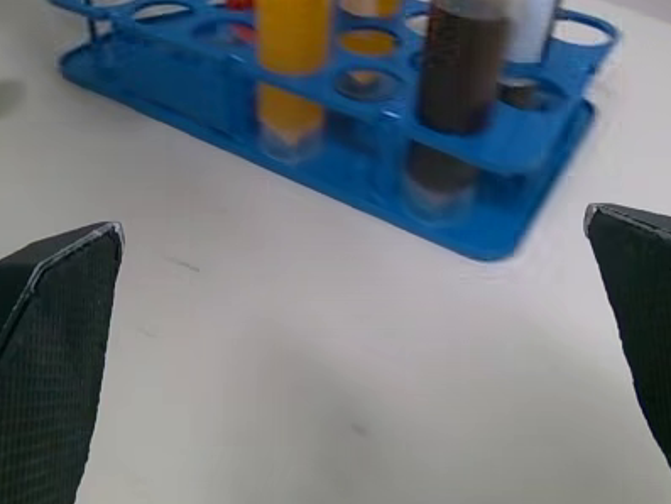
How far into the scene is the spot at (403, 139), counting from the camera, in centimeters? Roughly 24.6 centimeters
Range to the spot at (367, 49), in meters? Roughly 0.286 meters
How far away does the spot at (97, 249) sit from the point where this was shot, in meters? Roughly 0.088 meters
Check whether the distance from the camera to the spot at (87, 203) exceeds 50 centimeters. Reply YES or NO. NO
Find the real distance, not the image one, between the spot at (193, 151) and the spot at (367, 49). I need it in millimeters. Roughly 88 millimeters
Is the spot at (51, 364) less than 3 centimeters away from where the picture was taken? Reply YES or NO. NO
